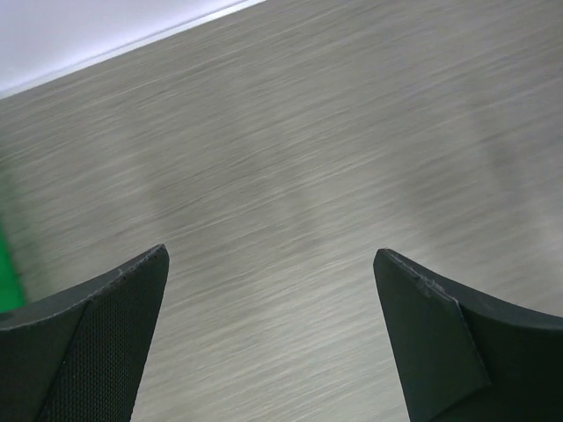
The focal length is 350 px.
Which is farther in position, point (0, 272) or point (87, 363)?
point (0, 272)

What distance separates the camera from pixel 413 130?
14.92 inches

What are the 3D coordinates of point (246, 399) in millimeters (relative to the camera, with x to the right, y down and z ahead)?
(-38, 197, 362)

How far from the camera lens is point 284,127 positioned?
0.378 m

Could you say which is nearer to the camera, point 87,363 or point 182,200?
point 87,363

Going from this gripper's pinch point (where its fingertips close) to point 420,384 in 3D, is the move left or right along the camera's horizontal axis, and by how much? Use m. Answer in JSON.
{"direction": "right", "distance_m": 0.047}

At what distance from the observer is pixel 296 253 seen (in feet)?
1.216

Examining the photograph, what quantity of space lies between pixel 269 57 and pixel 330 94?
7.9 cm

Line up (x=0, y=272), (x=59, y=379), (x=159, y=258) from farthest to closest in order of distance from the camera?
(x=0, y=272), (x=159, y=258), (x=59, y=379)

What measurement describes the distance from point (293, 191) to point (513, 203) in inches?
9.54

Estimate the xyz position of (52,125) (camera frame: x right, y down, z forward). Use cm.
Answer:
(-25.3, -9.7, 37.6)

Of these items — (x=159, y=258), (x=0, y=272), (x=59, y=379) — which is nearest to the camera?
(x=59, y=379)

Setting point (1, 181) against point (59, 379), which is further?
point (1, 181)

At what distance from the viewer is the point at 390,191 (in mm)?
375

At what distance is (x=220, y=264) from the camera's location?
0.369 meters

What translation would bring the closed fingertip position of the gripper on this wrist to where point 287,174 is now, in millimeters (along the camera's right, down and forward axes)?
(9, -60, 226)

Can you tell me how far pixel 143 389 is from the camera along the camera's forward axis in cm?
36.2

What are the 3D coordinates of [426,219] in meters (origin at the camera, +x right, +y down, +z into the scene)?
(0.156, 0.007, 0.374)

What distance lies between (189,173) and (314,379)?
0.257 metres

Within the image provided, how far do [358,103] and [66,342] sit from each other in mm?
363

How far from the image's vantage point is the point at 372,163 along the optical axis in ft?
1.236

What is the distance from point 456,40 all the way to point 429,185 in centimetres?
16.8

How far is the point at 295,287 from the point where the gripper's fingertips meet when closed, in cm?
22.8

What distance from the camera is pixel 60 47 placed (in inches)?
13.74

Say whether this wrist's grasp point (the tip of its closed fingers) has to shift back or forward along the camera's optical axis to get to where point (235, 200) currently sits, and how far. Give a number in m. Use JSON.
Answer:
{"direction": "forward", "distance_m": 0.224}

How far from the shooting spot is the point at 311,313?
367mm
